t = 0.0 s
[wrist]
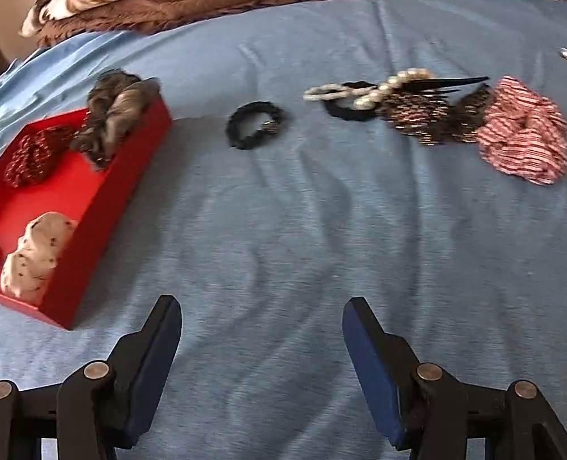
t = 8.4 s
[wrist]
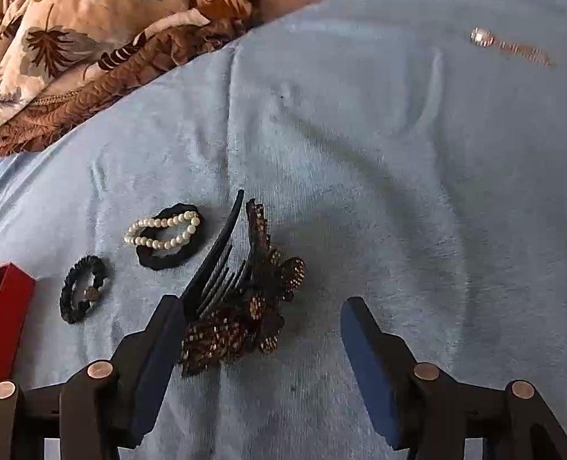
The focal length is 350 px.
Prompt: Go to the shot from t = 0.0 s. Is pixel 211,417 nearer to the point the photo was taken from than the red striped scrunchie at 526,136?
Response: yes

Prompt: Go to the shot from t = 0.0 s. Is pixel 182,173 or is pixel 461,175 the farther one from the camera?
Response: Pixel 182,173.

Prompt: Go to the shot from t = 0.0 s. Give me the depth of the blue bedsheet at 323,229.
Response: That's 220 mm.

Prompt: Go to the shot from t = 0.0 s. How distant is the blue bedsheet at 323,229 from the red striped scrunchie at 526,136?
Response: Estimated: 160 mm.

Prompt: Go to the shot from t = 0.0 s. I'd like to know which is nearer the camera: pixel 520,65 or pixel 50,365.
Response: That would be pixel 50,365.

